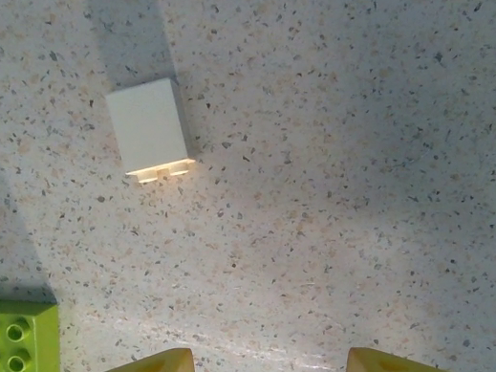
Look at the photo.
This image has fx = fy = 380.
To slide the white lego at column 146, row 114 to the horizontal centre of the photo, which way should it move, left or right?
Right
Reading the scene right to left like a line of text, which comes first, the lime green brick at column 17, row 332 or the white lego at column 146, row 114?
The white lego
If someone viewed this photo upside down, would the lime green brick at column 17, row 332 look higher than the white lego at column 146, row 114 to them?
Yes
